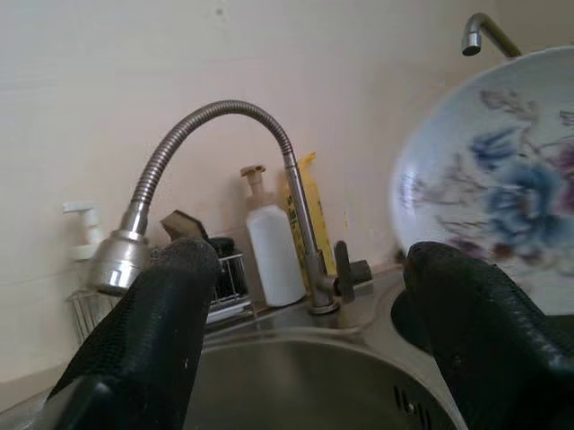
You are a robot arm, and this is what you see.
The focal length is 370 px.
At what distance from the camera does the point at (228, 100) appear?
15.3 in.
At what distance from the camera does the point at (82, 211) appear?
16.7 in.
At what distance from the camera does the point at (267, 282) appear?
19.5 in.
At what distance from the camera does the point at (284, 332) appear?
16.4 in.
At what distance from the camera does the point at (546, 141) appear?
9.2 in.
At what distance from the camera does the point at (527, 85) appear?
9.3 in.
